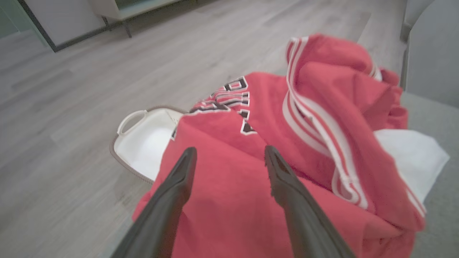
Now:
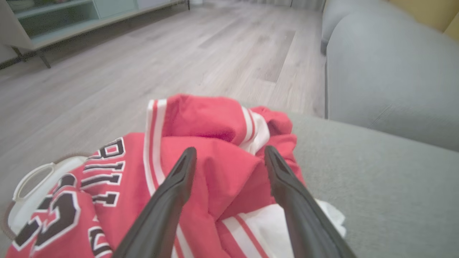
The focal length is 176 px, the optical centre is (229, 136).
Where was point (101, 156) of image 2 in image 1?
[226, 89]
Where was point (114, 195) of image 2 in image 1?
[245, 113]
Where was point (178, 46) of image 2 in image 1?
[243, 23]
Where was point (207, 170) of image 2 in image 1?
[352, 82]
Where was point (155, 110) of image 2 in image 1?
[300, 43]
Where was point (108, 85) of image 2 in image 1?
[179, 55]
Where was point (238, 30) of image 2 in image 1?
[305, 9]
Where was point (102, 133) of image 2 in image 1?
[175, 96]
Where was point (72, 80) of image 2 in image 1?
[149, 49]
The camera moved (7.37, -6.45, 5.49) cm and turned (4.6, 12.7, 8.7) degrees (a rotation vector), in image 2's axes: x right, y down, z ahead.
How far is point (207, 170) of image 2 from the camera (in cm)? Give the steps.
In image 1: (352, 82)
Lens distortion: small
With the camera's turn undone = (352, 82) rotated by (-4.6, -12.7, -8.7) degrees = (292, 89)
Parallax in x = 292 − 207 = 85 px
Pixels from centre = 292 − 229 = 63 px
Depth = (focal length × move right − pixels from centre × move ahead) / parallax = (176 × 7.37 − 63 × 5.49) / 85 = (1297.12 − 345.87) / 85 = 951.25 / 85 = 11.2 cm
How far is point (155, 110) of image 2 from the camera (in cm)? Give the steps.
In image 1: (300, 43)
Lens distortion: small
With the camera's turn undone = (300, 43) rotated by (-4.6, -12.7, -8.7) degrees = (244, 59)
Parallax in x = 244 − 155 = 89 px
Pixels from centre = 244 − 229 = 15 px
Depth = (focal length × move right − pixels from centre × move ahead) / parallax = (176 × 7.37 − 15 × 5.49) / 89 = (1297.12 − 82.35) / 89 = 1214.77 / 89 = 13.6 cm
